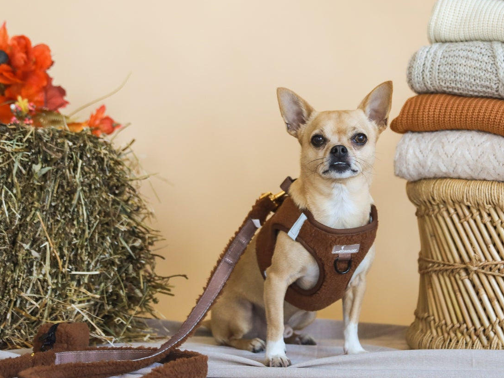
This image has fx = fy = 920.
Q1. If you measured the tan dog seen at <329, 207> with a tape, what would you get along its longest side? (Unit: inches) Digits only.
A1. 13.6

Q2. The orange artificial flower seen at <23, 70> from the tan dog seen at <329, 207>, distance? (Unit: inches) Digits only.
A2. 17.1

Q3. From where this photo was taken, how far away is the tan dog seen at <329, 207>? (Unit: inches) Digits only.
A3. 41.2

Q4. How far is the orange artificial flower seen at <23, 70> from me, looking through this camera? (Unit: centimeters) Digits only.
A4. 117.7

